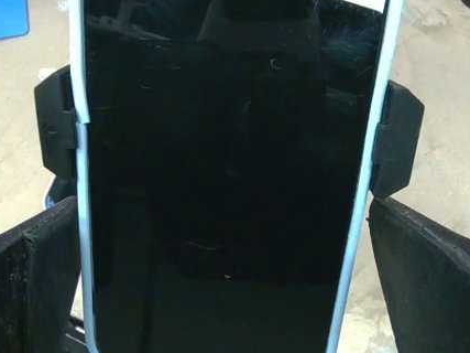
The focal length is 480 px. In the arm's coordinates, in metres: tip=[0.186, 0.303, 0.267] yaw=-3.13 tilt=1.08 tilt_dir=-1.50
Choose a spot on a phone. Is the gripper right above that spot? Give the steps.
Phone: pixel (237, 129)
Where the gripper would land: (228, 206)
Error right in the image ≈ 0.006 m
Error up in the image ≈ 0.016 m
Image right, in the arm's axes = (cos(yaw), sin(yaw)) = (cos(-3.13), sin(-3.13)) = (-1.000, -0.012)
Image up, in the arm's axes = (-sin(yaw), cos(yaw)) = (0.012, -1.000)
Move = error right × image right + error up × image up = 0.006 × (-1.000, -0.012) + 0.016 × (0.012, -1.000) = (-0.006, -0.016) m
New position = tip + move = (0.186, 0.303) + (-0.006, -0.016) = (0.180, 0.287) m
Length of the move = √((-0.006)² + (-0.016)²) = 0.017 m
Lined up (within 0.02 m)? 0.017 < 0.02, so yes
